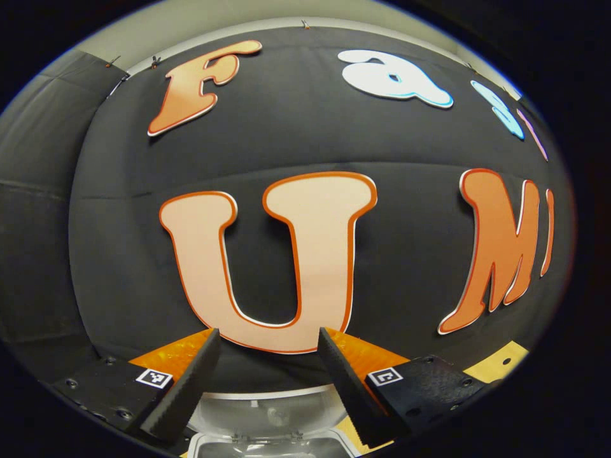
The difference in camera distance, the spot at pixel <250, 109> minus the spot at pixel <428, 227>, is 1.6 inches.
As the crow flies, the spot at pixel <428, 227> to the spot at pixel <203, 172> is 14.6 inches.
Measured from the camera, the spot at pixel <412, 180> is 10.4 inches away.
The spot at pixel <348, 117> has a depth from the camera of 11.1 inches.
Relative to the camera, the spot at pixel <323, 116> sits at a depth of 11.3 inches.
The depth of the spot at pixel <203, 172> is 11.9 inches.
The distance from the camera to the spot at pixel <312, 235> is 10.5 inches.
